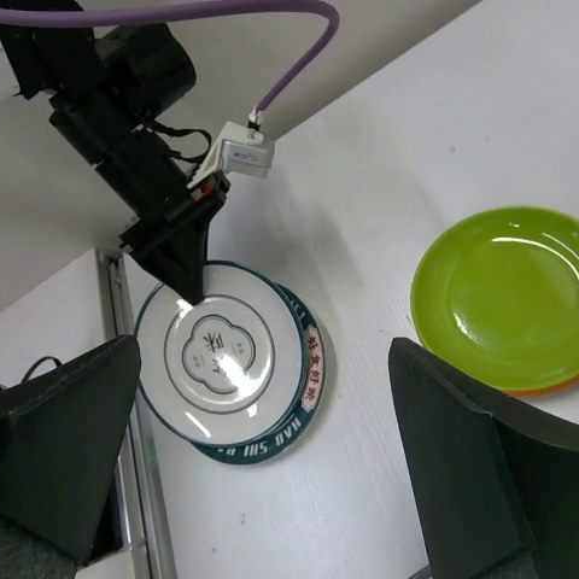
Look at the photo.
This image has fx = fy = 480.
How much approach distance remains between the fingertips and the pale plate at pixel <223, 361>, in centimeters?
Approximately 16.1 centimeters
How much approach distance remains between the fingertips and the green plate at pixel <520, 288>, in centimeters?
Approximately 16.2 centimeters
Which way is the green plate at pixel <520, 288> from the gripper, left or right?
Right
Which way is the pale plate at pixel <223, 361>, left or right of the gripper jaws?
Left
